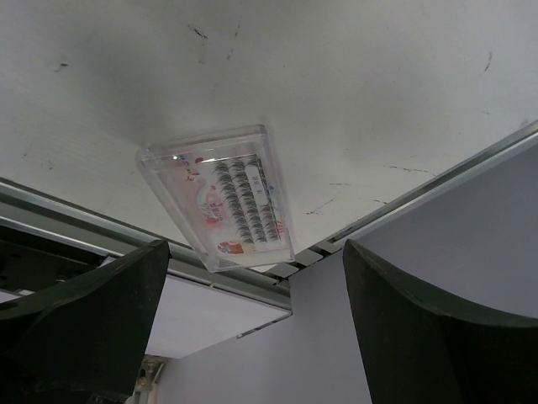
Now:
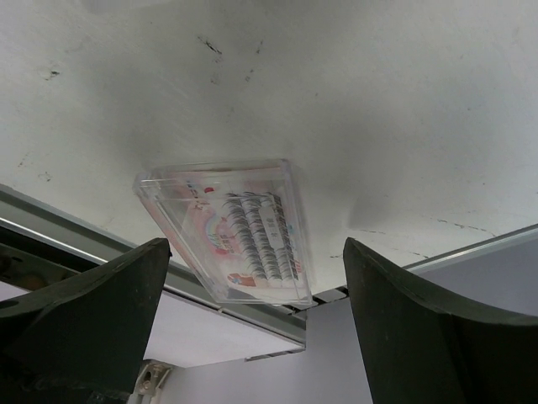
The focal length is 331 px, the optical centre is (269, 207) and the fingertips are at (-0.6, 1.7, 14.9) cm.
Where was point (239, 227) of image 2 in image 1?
[226, 193]
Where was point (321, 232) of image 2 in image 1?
[297, 189]
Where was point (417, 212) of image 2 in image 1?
[372, 161]
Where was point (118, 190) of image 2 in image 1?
[116, 170]
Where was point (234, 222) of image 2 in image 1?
[222, 188]
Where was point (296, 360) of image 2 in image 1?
[284, 328]
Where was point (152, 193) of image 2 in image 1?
[151, 167]
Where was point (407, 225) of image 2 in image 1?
[366, 175]
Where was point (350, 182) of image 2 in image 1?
[317, 140]
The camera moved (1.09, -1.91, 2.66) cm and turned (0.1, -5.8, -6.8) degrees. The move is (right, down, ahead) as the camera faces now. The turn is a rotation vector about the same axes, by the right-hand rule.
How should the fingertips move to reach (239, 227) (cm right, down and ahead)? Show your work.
Same point in image 1: (226, 193)
Lens distortion: small
With the camera's turn undone = (226, 193) rotated by (-0.1, 5.8, 6.8) degrees = (262, 191)
Parallax in y = 191 - 227 = -36 px
Pixels from centre = 191 - 207 = -16 px
Depth = (focal length * move down - pixels from centre * move ahead) / parallax = (331 * (-1.91) - (-16) * 2.66) / (-36) = (-632.21 - (-42.56)) / (-36) = -589.65 / (-36) = 16.4 cm
Right of the camera = (x - centre x) * depth / focal length = (239 - 269) * 16.4 / 331 = -1.5 cm
Down from the camera = (y - centre y) * depth / focal length = (227 - 207) * 16.4 / 331 = 1.0 cm
From the fingertips = (right, down, depth) - fingertips = (-1.5, 1.0, 16.4) - (-0.6, 1.7, 14.9) = (-0.9, -0.7, 1.5) cm
If I closed now, would that point be between the fingertips? maybe
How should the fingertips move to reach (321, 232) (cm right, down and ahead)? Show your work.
Same point in image 1: (297, 189)
Lens distortion: small
With the camera's turn undone = (297, 189) rotated by (-0.1, 5.8, 6.8) degrees = (333, 195)
Parallax in y = 195 - 232 = -37 px
Pixels from centre = 195 - 207 = -12 px
Depth = (focal length * move down - pixels from centre * move ahead) / parallax = (331 * (-1.91) - (-12) * 2.66) / (-37) = (-632.21 - (-31.92)) / (-37) = -600.29 / (-37) = 16.2 cm
Right of the camera = (x - centre x) * depth / focal length = (321 - 269) * 16.2 / 331 = 2.5 cm
Down from the camera = (y - centre y) * depth / focal length = (232 - 207) * 16.2 / 331 = 1.2 cm
From the fingertips = (right, down, depth) - fingertips = (2.5, 1.2, 16.2) - (-0.6, 1.7, 14.9) = (3.1, -0.5, 1.3) cm
If I closed now, would that point be between the fingertips? maybe
